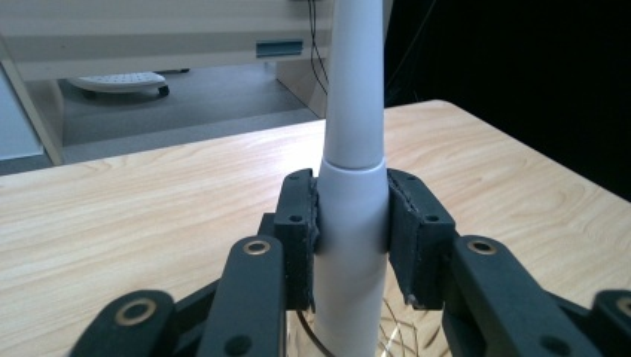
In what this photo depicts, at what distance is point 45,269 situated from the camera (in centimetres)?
22.3

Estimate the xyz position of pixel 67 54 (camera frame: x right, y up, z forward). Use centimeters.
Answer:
(-76.6, 38.5, 98.8)

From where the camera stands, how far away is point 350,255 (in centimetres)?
9.3

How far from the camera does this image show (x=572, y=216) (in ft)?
1.105

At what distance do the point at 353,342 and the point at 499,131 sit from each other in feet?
1.526

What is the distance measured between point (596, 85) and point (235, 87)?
1500mm

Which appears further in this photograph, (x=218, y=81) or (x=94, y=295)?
(x=218, y=81)

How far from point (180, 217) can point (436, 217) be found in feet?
0.806

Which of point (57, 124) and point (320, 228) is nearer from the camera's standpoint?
point (320, 228)

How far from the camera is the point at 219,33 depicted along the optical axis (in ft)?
3.786

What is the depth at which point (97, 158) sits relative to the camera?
118.9cm

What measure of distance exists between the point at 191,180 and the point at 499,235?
29.8cm

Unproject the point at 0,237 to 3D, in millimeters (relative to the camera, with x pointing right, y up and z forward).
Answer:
(-236, -44, 241)

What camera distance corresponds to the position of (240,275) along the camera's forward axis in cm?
6.2

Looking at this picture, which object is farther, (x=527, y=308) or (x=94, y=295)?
(x=94, y=295)

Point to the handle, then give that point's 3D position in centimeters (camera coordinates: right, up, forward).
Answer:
(353, 223), at (1.1, -1.3, 9.1)

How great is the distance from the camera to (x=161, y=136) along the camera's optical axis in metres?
1.323

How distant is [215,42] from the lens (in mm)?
1166
